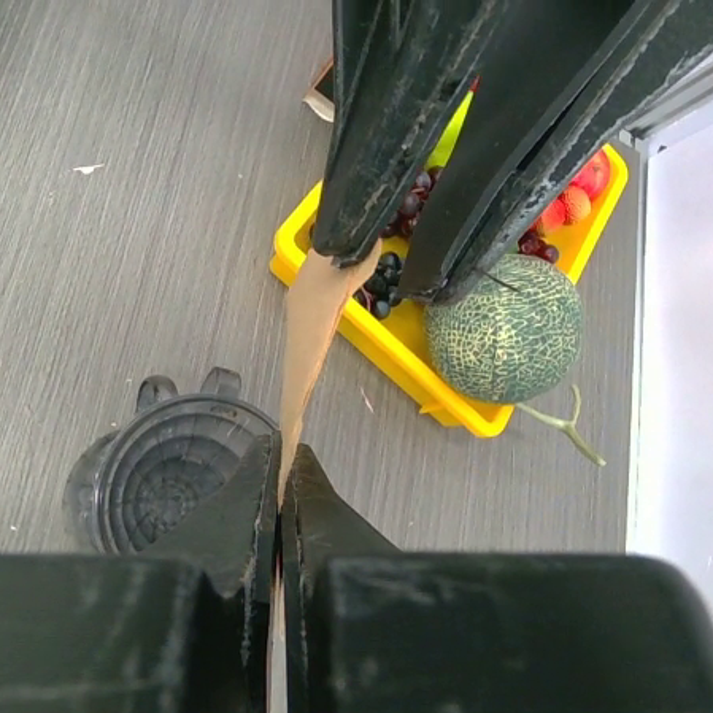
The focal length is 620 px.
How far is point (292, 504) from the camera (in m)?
0.101
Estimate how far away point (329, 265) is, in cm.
14.1
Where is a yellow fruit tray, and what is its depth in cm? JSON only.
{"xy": [393, 342], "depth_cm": 48.8}
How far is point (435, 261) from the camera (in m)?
0.127
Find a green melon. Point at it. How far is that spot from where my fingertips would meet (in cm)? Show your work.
Where the fingertips would meet: pixel (279, 455), depth ≈ 14.9 cm
Green melon: pixel (505, 345), depth ≈ 43.9 cm
Ahead = object depth - fingertip depth = 43.9 - 14.9 = 29.0 cm
Right of the fingertips ≈ 15.4 cm
Down from the fingertips ≈ -4.3 cm
Straight-line distance = √(ahead² + right² + down²) = √(29.0² + 15.4² + (-4.3)²) = 33.1 cm
